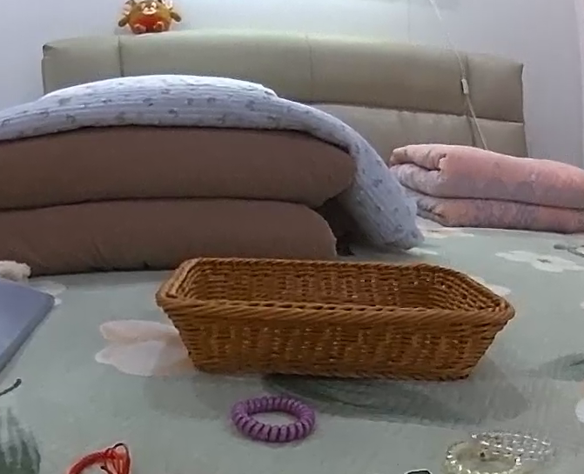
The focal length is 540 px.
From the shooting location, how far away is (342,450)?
31.1 cm

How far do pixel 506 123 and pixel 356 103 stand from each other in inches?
26.30

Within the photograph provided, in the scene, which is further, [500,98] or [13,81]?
[500,98]

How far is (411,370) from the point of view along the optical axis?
417 mm

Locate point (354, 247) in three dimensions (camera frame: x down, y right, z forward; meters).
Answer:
(0.018, 0.120, 1.027)

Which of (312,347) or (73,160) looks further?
(73,160)

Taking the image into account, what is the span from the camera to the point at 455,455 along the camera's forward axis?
0.303m

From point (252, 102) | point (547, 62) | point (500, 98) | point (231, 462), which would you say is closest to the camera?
point (231, 462)

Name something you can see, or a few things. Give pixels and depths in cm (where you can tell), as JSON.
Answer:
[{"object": "wicker basket", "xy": [332, 316], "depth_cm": 38.2}, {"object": "purple coil tie", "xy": [273, 419]}]

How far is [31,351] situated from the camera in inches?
17.42

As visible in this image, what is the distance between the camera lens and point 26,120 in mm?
719

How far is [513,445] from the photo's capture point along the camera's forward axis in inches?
12.63

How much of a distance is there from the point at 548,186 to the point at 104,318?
136.5cm

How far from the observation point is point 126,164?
76.2cm

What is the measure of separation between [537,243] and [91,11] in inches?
69.14

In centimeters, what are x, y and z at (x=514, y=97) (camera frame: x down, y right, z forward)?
(-60.3, 95.4, 208.7)

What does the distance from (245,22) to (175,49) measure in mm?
366

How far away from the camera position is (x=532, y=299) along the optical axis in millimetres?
705
